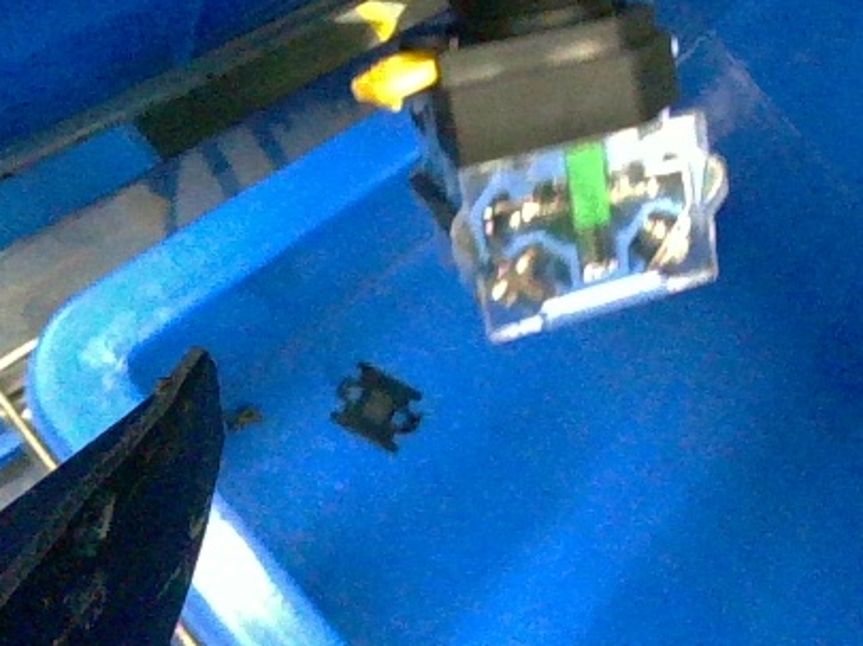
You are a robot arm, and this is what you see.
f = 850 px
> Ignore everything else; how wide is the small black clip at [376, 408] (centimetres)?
about 3.8 centimetres
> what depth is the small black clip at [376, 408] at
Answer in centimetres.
about 35.6 centimetres
